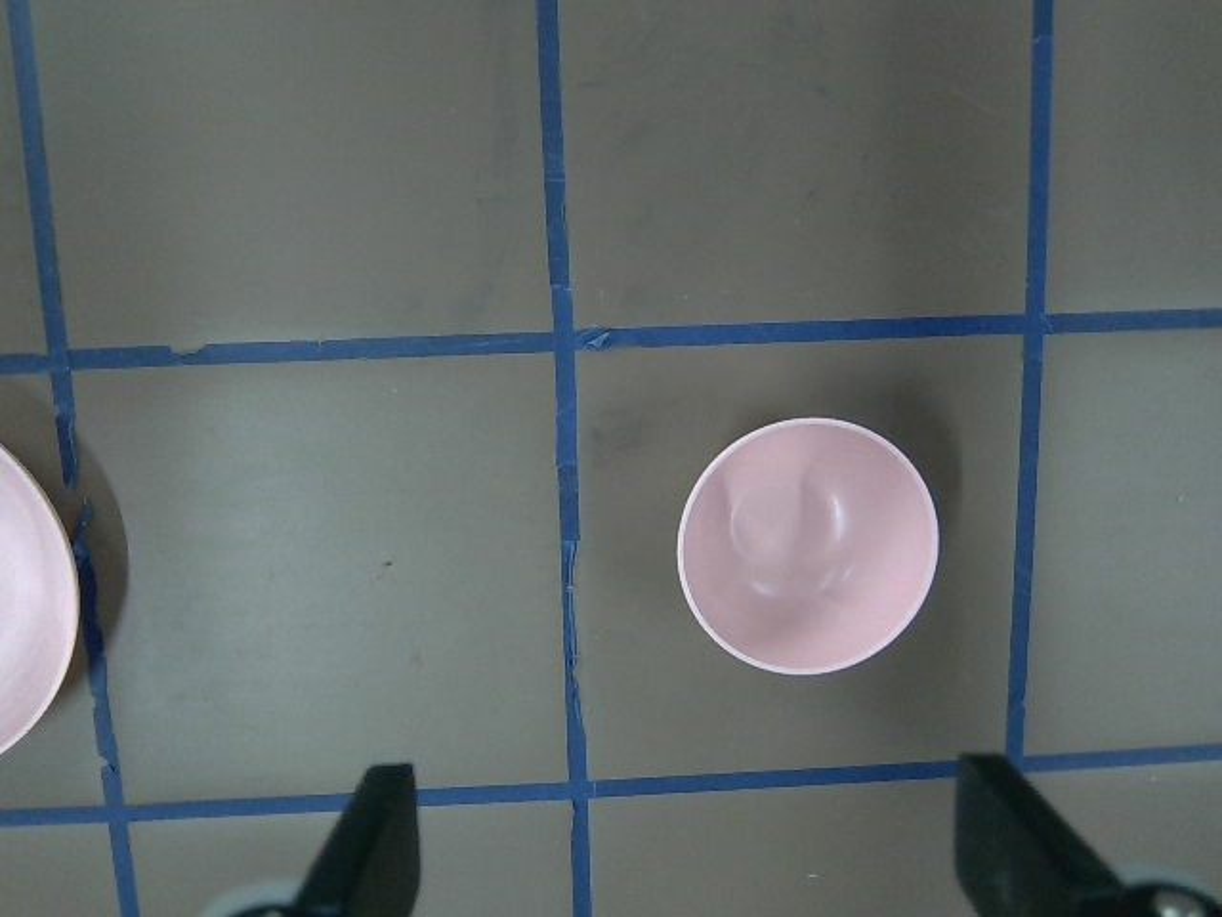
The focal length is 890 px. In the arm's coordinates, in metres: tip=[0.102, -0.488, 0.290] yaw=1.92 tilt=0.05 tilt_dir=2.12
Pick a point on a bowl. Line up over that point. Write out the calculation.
Bowl: pixel (808, 530)
Where the gripper would land: (615, 522)
Error right in the picture ≈ 0.099 m
Error up in the picture ≈ -0.007 m
Picture right, in the arm's axes = (cos(yaw), sin(yaw)) = (cos(1.92), sin(1.92)) = (-0.342, 0.940)
Picture up, in the arm's axes = (-sin(yaw), cos(yaw)) = (-0.940, -0.342)
Move = error right * picture right + error up * picture up = 0.099 * (-0.342, 0.940) + (-0.007) * (-0.940, -0.342) = (-0.027, 0.095) m
Target = tip + move = (0.102, -0.488) + (-0.027, 0.095) = (0.075, -0.393) m
Distance to move = sqrt((-0.027)^2 + 0.095^2) = 0.099 m
Already lined up (within 0.02 m)? 0.099 >= 0.02, so no
